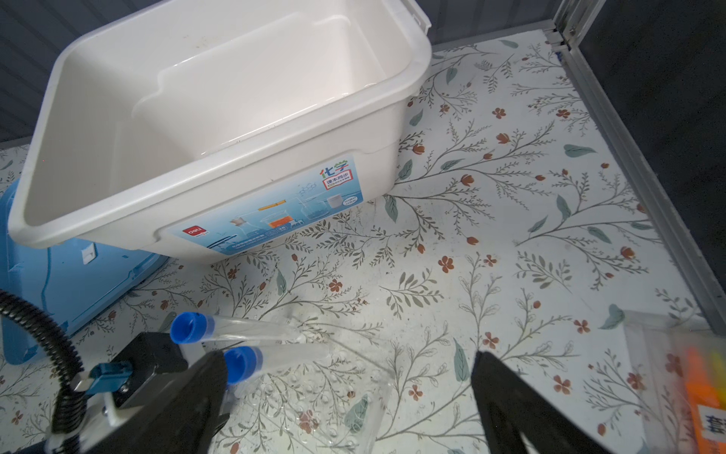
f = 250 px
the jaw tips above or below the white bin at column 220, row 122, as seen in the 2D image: below
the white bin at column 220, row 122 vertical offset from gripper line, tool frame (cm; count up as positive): 4
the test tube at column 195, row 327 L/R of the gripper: left
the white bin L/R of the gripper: left
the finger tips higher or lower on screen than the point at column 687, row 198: lower
